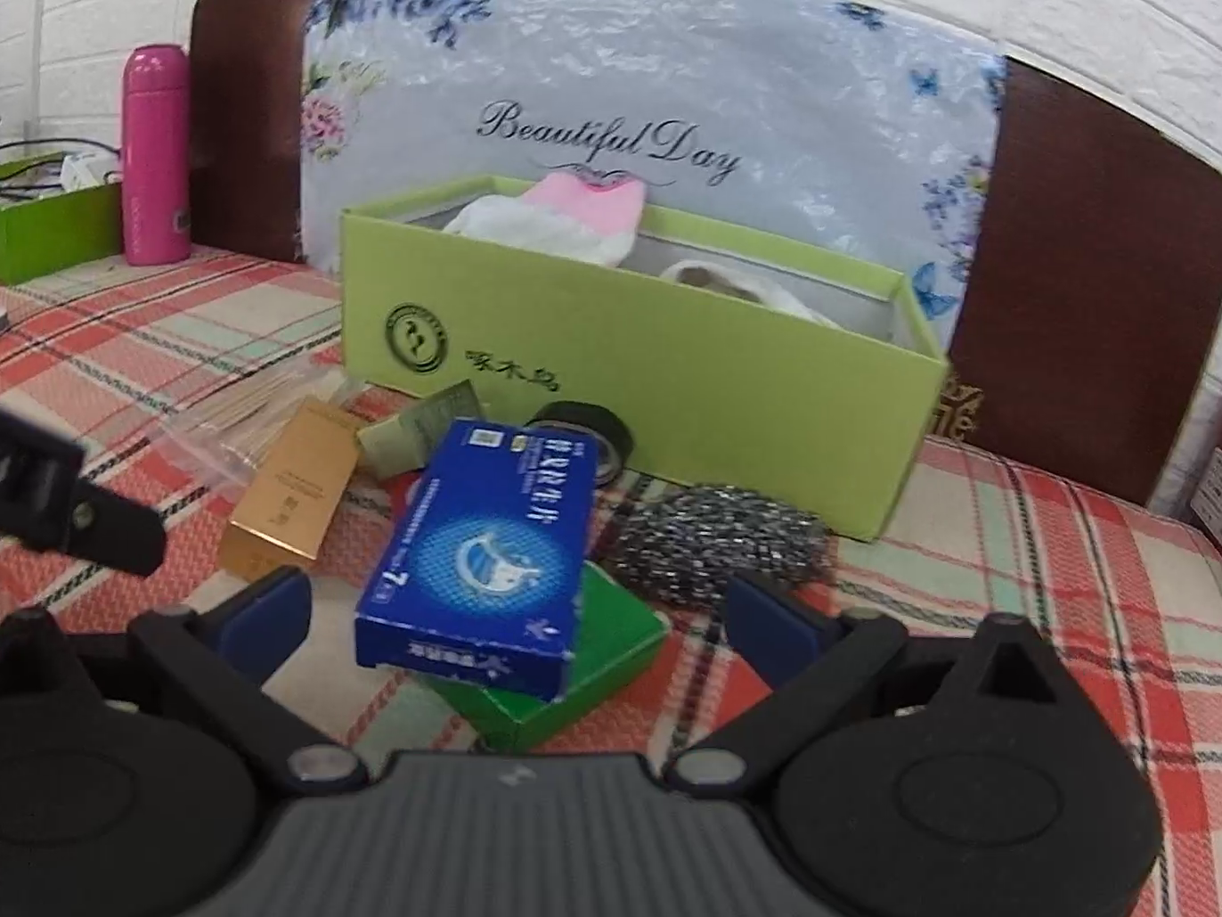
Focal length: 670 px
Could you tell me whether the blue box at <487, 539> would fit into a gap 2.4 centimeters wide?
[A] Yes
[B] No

[B] No

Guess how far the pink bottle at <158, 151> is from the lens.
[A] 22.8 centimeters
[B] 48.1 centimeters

[B] 48.1 centimeters

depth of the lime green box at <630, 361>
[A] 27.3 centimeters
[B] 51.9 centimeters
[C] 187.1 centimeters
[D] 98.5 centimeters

[A] 27.3 centimeters

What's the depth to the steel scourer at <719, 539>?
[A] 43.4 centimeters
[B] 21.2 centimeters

[B] 21.2 centimeters

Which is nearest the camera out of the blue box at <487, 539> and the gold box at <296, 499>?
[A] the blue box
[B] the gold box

[A] the blue box

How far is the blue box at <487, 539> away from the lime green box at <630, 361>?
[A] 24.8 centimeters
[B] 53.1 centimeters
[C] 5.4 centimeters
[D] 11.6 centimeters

[D] 11.6 centimeters

